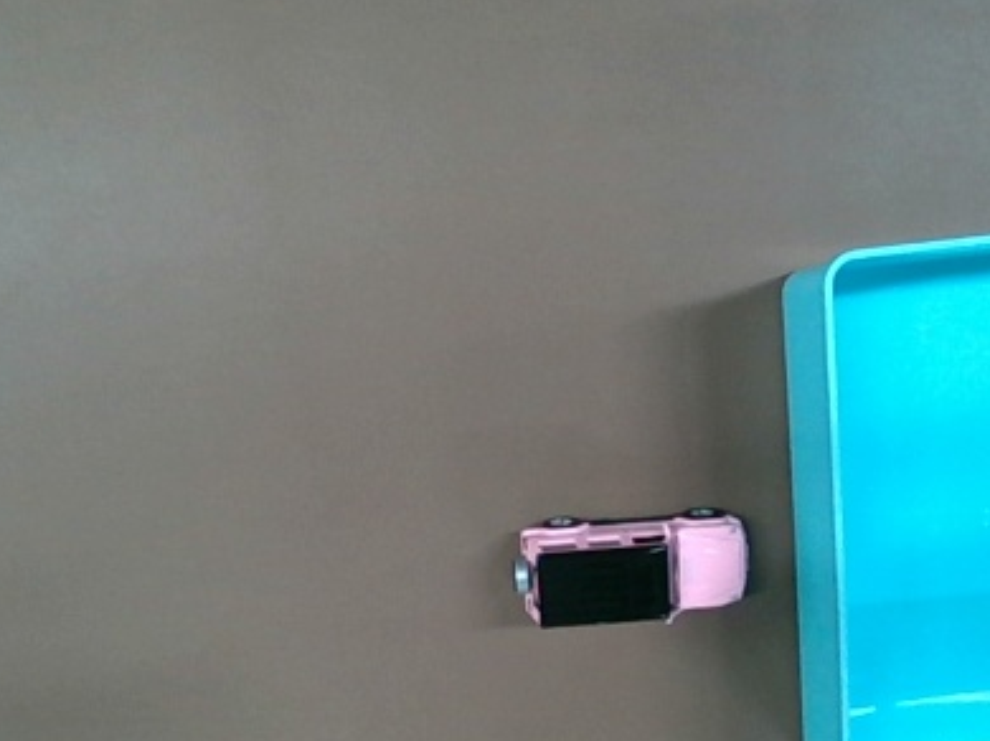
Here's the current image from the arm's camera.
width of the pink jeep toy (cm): 5.4
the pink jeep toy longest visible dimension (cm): 12.8
